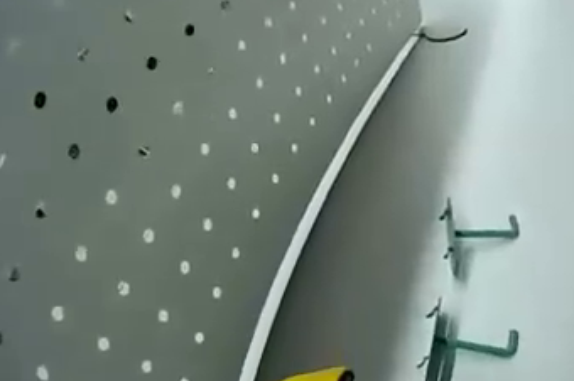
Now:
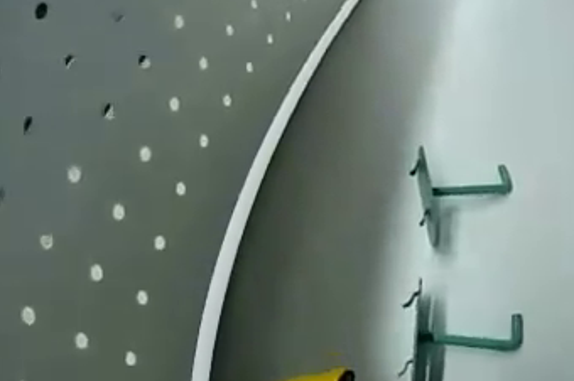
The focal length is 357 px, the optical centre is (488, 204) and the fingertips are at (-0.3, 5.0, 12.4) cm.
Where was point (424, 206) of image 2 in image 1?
[449, 244]
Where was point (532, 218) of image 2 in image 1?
[535, 257]
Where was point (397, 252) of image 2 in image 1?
[426, 282]
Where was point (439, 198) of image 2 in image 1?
[460, 239]
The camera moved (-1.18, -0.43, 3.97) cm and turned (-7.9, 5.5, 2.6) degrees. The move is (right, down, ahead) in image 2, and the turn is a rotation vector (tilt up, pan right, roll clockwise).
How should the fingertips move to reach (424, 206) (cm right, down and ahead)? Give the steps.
Match in image 1: (449, 244)
Lens distortion: small
With the camera's turn undone = (449, 244) rotated by (7.9, -5.5, -2.6) degrees = (415, 197)
Shift in x = 415 - 424 = -9 px, too small to triangulate
Depth by eye ~ 14.8 cm
Right of the camera = (x - centre x) * depth / focal length = (424 - 488) * 14.8 / 357 = -2.7 cm
Down from the camera = (y - centre y) * depth / focal length = (206 - 204) * 14.8 / 357 = 0.1 cm
From the fingertips = (right, down, depth) - fingertips = (-2.7, 0.1, 14.8) - (-0.3, 5.0, 12.4) = (-2.4, -4.9, 2.4) cm
Would closing now pinch that exact spot? no
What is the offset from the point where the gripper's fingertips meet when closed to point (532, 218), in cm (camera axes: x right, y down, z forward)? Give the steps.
Match in image 1: (535, 257)
Lens distortion: small
With the camera's turn undone = (535, 257) rotated by (7.9, -5.5, -2.6) degrees = (501, 206)
Shift in x = 501 - 532 = -31 px
Pixels from centre = 501 - 488 = 13 px
Depth = (focal length * move right - pixels from centre * move ahead) / shift = (357 * (-1.18) - 13 * 3.97) / (-31) = (-421.26 - 51.61) / (-31) = -472.87 / (-31) = 15.3 cm
Right of the camera = (x - centre x) * depth / focal length = (532 - 488) * 15.3 / 357 = 1.9 cm
Down from the camera = (y - centre y) * depth / focal length = (218 - 204) * 15.3 / 357 = 0.6 cm
From the fingertips = (right, down, depth) - fingertips = (1.9, 0.6, 15.3) - (-0.3, 5.0, 12.4) = (2.2, -4.4, 2.9) cm
Would closing now pinch that exact spot? no
